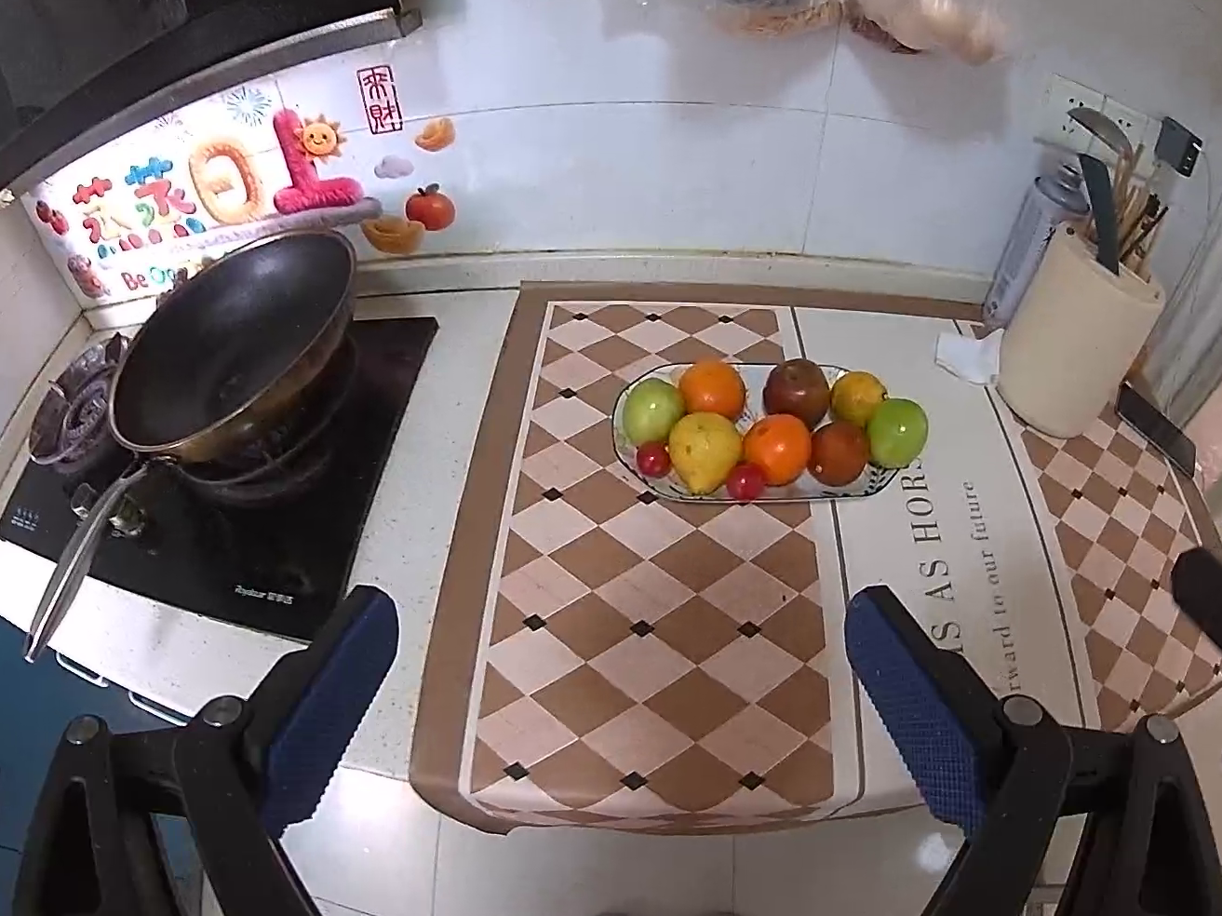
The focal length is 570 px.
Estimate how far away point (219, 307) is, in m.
0.542
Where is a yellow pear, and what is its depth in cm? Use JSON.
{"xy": [702, 451], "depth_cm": 45.2}
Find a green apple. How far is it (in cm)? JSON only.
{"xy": [651, 410], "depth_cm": 48.4}
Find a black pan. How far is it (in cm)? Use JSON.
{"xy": [237, 349], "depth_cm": 54.8}
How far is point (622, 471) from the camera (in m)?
0.516
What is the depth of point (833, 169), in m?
0.556
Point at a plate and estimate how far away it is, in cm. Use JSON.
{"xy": [879, 479], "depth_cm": 47.2}
